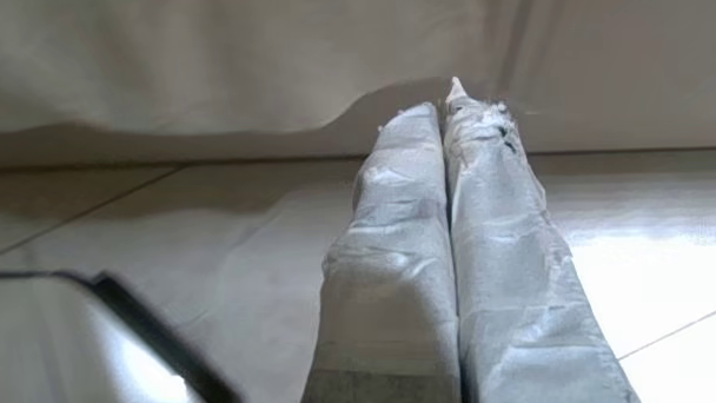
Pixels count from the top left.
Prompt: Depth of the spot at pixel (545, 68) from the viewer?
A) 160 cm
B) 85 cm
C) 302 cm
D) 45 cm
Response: D

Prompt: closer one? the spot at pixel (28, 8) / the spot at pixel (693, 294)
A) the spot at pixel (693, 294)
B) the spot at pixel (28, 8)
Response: B

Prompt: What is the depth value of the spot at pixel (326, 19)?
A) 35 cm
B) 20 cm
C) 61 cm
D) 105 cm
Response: A

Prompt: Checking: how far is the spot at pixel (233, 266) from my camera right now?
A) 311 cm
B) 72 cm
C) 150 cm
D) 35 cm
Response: B

